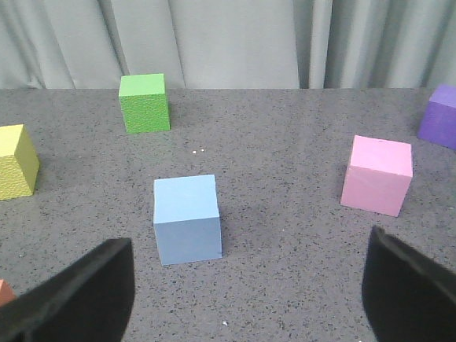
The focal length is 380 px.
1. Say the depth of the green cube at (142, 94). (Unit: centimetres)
About 51.9cm.
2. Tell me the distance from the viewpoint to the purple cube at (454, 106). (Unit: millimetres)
About 500mm.
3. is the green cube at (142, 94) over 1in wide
Yes.
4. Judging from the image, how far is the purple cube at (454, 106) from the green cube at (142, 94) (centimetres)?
About 40.7cm.
